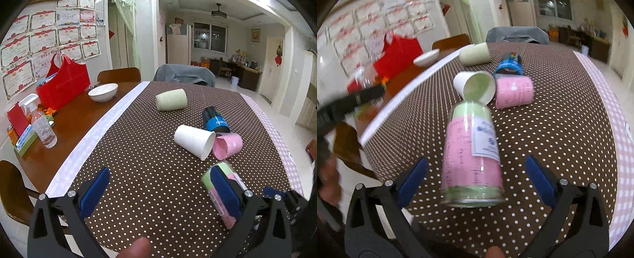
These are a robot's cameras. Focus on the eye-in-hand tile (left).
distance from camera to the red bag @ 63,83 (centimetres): 55.4
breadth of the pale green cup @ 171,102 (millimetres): 75
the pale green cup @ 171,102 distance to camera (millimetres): 426
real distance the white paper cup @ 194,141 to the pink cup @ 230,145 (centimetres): 8.7
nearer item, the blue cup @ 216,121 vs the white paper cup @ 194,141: white paper cup
